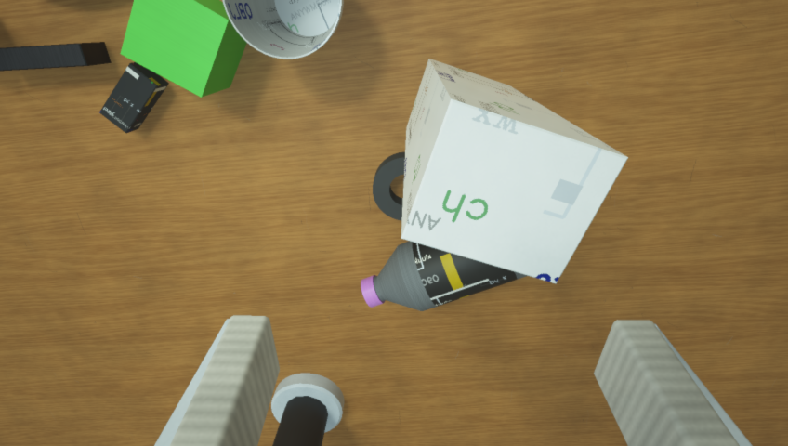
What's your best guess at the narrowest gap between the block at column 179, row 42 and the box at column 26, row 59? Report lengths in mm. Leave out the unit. 48
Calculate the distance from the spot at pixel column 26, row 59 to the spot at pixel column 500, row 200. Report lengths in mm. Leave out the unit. 406
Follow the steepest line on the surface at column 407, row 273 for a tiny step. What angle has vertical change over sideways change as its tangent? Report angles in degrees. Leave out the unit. 38
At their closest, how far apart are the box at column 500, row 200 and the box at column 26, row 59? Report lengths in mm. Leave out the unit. 270
